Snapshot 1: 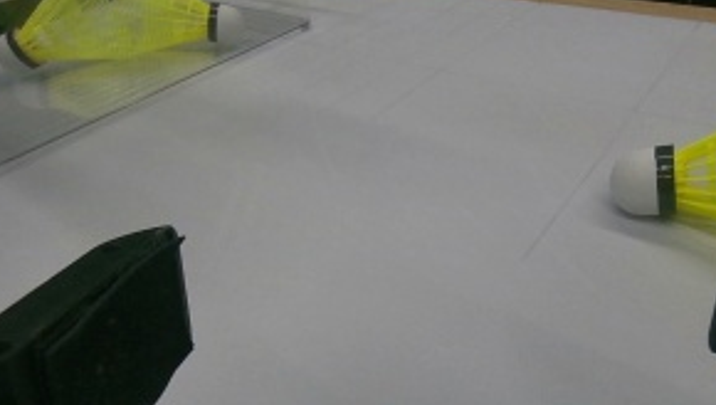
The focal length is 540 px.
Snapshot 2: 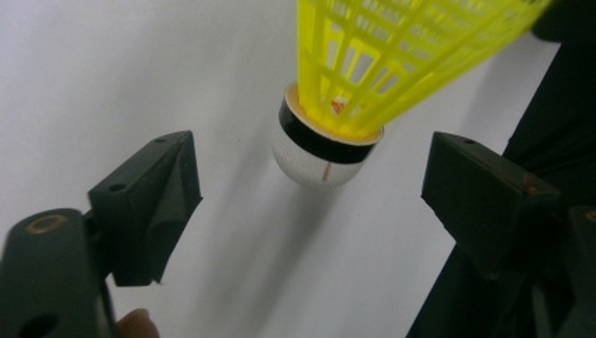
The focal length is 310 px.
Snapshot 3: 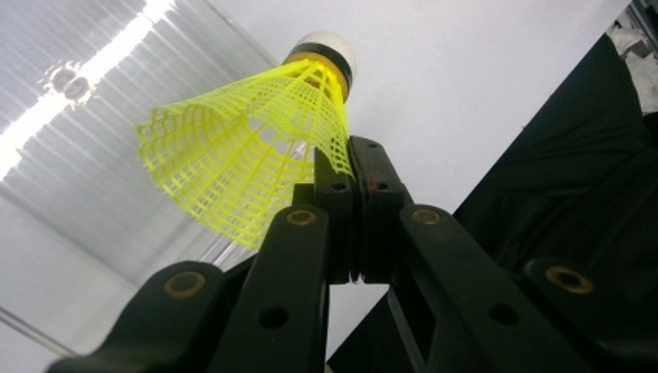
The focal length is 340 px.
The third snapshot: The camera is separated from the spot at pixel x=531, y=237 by 40.0 cm.
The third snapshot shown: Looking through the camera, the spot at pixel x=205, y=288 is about 6.0 cm away.
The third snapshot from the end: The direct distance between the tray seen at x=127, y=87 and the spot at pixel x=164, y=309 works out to 28.5 cm.
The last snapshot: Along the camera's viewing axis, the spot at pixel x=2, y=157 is 18.5 cm out.
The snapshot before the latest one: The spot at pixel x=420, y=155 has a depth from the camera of 19.2 cm.
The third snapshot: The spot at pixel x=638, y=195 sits 38.2 cm from the camera.
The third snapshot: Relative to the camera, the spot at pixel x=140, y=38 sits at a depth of 21.5 cm.
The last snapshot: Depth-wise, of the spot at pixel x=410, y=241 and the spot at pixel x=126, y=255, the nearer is the spot at pixel x=410, y=241.
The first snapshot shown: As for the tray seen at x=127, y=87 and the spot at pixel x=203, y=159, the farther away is the tray seen at x=127, y=87.
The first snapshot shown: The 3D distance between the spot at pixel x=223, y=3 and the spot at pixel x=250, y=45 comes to 3.5 cm.
